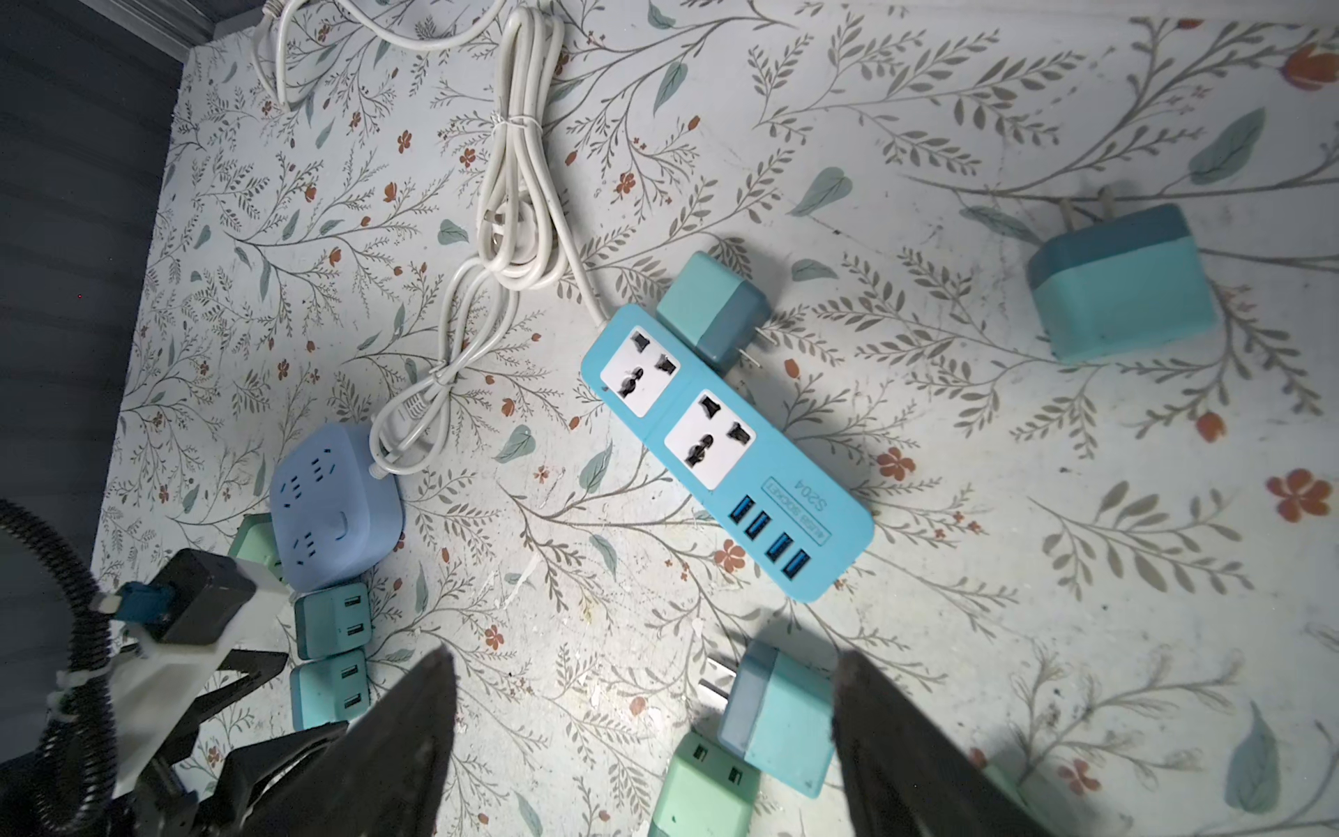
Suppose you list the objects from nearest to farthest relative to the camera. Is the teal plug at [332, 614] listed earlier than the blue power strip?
No

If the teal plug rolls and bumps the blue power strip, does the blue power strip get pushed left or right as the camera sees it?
Right

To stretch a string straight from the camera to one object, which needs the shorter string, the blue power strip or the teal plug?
The blue power strip

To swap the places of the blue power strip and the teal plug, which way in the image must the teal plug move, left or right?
Right

